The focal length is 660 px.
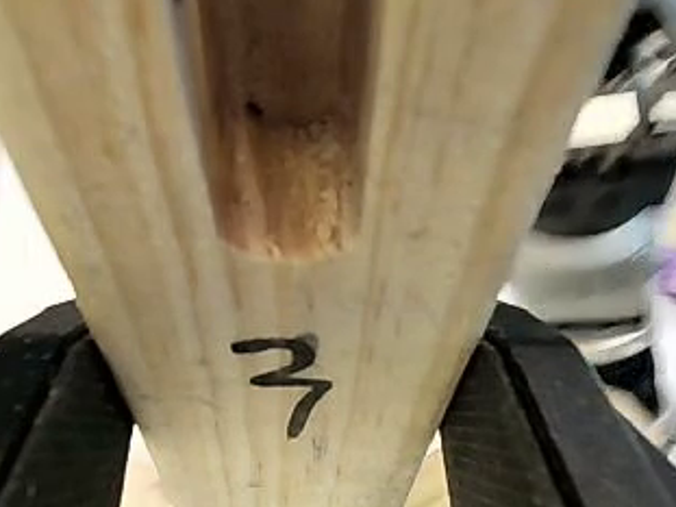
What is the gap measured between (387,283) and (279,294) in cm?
1.1

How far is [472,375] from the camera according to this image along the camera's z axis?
3.14 inches

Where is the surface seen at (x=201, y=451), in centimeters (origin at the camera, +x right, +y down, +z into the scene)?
(-1.9, 2.7, 8.9)

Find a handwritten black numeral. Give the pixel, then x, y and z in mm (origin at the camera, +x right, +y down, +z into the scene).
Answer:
(283,377), at (-6, 14, 75)

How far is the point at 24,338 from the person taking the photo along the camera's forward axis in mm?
71

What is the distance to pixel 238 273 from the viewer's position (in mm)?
61

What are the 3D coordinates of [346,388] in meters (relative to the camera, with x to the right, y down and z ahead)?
(0.001, 0.016, 0.077)

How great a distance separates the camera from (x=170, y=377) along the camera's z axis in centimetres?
7.4

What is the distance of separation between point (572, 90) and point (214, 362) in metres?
0.045

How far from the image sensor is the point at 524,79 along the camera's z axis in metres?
0.051

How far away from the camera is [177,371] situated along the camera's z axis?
0.073 m

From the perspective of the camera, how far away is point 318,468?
9.5 cm

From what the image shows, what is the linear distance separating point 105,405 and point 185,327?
17 mm

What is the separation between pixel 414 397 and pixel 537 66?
0.044m

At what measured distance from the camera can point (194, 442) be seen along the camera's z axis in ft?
0.283
